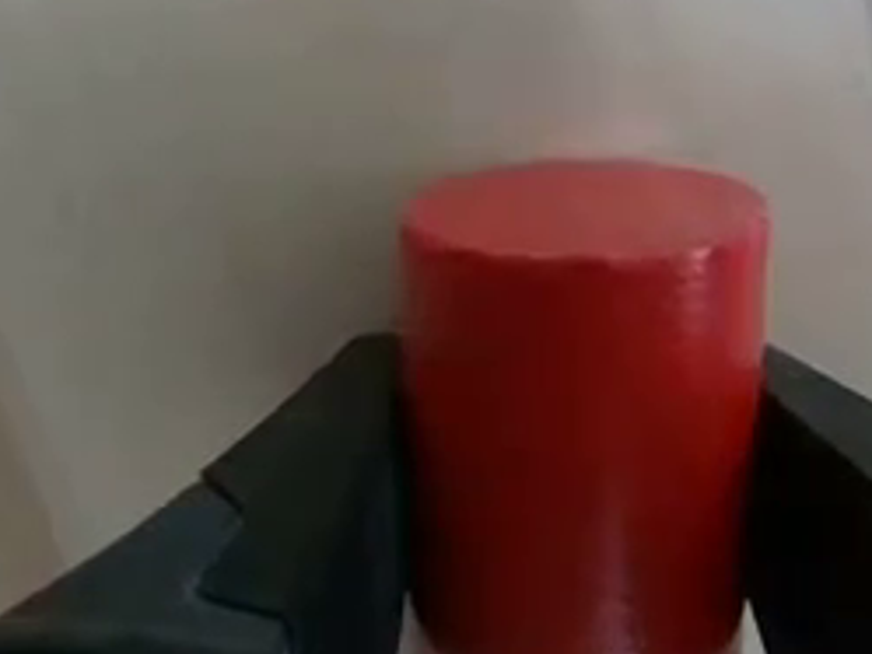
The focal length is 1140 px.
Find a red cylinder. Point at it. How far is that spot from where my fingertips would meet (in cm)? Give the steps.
Where the fingertips would meet: pixel (579, 382), depth ~ 10.9 cm
Red cylinder: pixel (579, 327), depth ~ 7.7 cm
Ahead = object depth - fingertip depth = 7.7 - 10.9 = -3.2 cm
Right of the fingertips ~ -0.3 cm
Down from the fingertips ~ -0.9 cm
Distance = sqrt(ahead**2 + right**2 + down**2) = sqrt((-3.2)**2 + (-0.3)**2 + (-0.9)**2) = 3.3 cm
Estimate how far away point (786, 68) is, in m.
0.104
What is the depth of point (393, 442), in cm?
8.8
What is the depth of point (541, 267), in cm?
7.7
